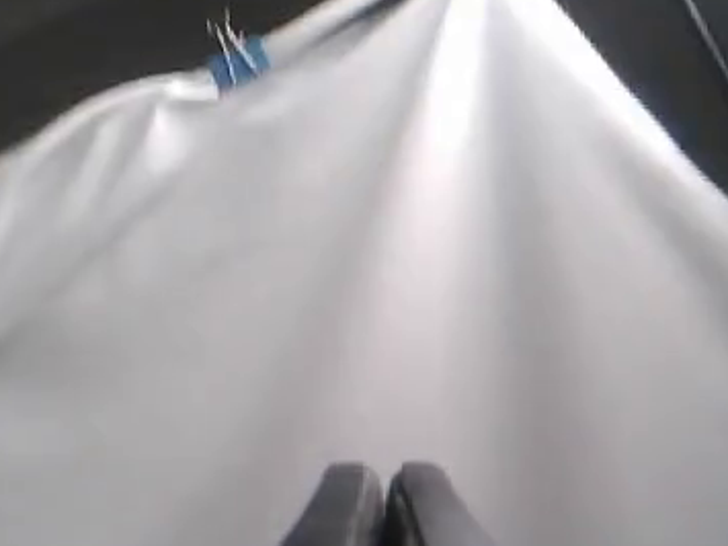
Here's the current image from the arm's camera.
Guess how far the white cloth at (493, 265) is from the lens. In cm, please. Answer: It's about 83.1 centimetres away.
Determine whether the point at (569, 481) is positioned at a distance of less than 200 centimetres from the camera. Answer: Yes
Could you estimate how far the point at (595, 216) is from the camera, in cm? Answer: Looks like 81.4 centimetres.
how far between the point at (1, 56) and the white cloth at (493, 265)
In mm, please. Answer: Roughly 1724 millimetres in a straight line.
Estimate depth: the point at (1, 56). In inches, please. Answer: Roughly 87.8 inches from the viewpoint.
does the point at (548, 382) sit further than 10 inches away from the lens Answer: Yes
